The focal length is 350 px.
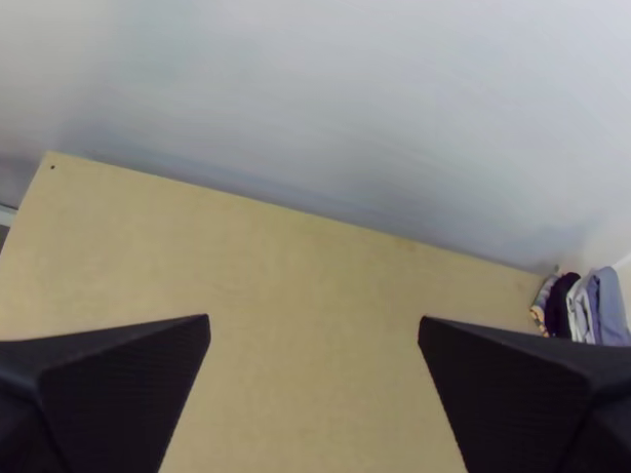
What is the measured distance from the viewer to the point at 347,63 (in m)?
0.40

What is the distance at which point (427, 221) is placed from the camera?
2.286 feet

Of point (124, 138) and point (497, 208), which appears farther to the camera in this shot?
point (497, 208)

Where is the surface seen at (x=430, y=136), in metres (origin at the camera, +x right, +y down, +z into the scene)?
(0.175, -0.151, 0.504)

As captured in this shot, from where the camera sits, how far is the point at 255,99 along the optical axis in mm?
456

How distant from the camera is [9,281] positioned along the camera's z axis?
32.0cm

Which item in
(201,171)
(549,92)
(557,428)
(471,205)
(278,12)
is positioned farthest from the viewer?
(471,205)

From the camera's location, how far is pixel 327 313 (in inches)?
18.71

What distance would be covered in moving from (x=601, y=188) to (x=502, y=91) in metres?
0.39

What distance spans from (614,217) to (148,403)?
0.98 meters

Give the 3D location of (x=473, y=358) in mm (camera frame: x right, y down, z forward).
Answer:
(39, 30, 77)

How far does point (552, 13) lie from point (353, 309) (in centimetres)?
48.2

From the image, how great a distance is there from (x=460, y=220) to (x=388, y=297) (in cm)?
28.0

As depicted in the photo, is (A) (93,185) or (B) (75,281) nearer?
(B) (75,281)

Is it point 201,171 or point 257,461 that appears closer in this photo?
point 257,461

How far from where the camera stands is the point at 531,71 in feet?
1.23

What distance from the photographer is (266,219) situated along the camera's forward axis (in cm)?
50.7

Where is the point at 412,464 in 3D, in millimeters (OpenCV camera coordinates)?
(137, 320, 409)

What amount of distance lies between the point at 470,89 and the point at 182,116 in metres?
0.41

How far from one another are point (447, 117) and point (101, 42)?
19.28 inches

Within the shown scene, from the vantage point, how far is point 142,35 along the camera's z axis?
1.143 ft

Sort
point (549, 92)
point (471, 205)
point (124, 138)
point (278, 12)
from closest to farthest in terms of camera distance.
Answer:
point (278, 12)
point (549, 92)
point (124, 138)
point (471, 205)

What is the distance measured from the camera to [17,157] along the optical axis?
50.8 centimetres
